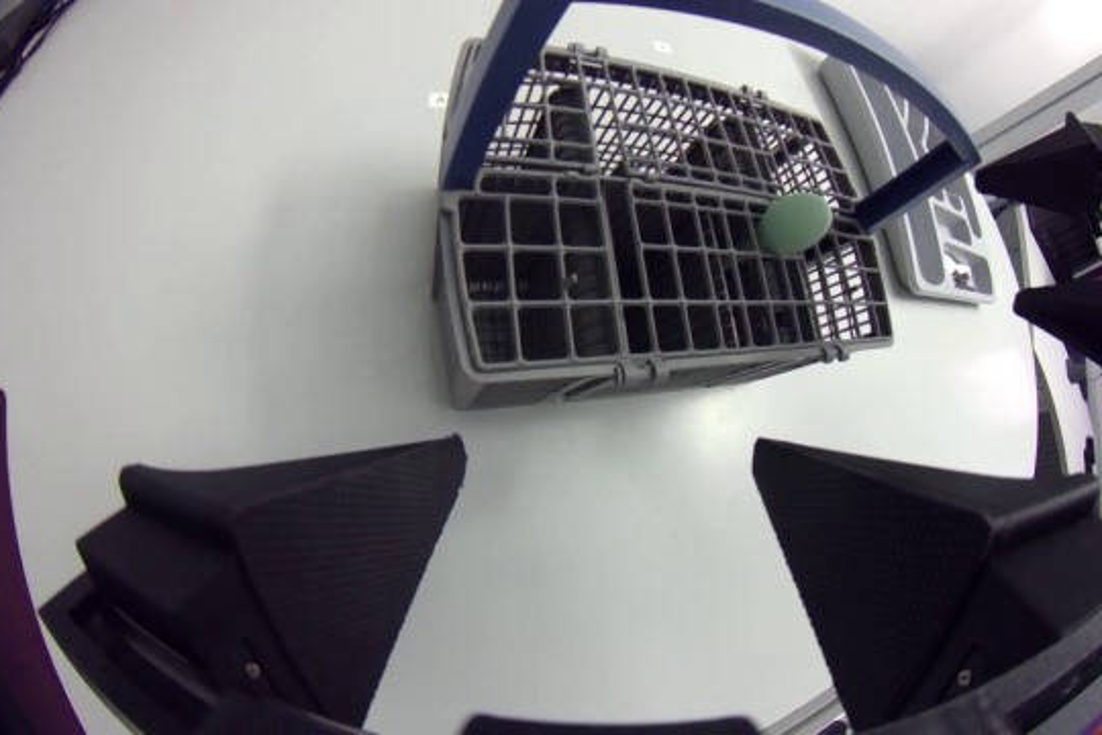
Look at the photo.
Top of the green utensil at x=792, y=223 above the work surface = 150 mm
